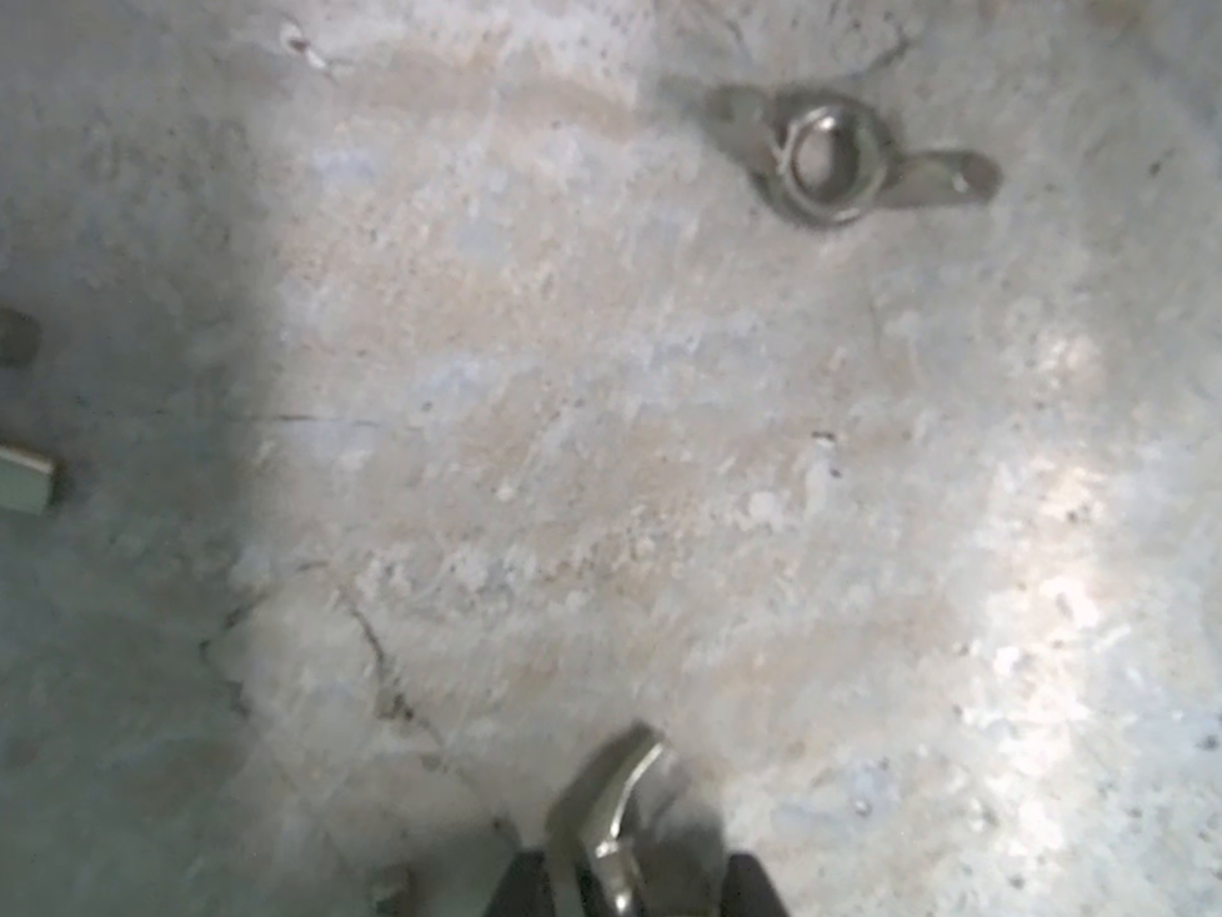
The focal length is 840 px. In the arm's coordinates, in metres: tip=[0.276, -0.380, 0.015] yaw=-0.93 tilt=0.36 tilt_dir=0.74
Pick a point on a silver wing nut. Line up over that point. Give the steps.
Silver wing nut: pixel (609, 846)
Going straight down, the gripper lands at: (642, 846)
Error right in the picture: about -0.004 m
Error up in the picture: about 0.000 m
Picture right, in the arm's axes = (cos(yaw), sin(yaw)) = (cos(-0.93), sin(-0.93)) = (0.598, -0.802)
Picture up, in the arm's axes = (-sin(yaw), cos(yaw)) = (0.802, 0.598)
Move = error right * picture right + error up * picture up = -0.004 * (0.598, -0.802) + 0.000 * (0.802, 0.598) = (-0.002, 0.003) m
Goal = tip + move = (0.276, -0.380) + (-0.002, 0.003) = (0.274, -0.377) m
Distance to move = sqrt((-0.002)^2 + 0.003^2) = 0.004 m
Already lined up (within 0.02 m)? 0.004 < 0.02, so yes
